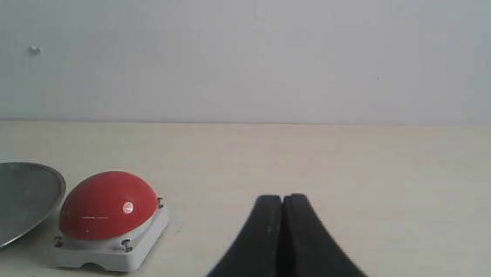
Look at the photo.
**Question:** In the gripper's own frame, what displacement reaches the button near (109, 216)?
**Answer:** Left by 15.5 centimetres, down by 16.2 centimetres, forward by 24.2 centimetres

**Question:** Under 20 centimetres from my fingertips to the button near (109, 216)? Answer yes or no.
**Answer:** No

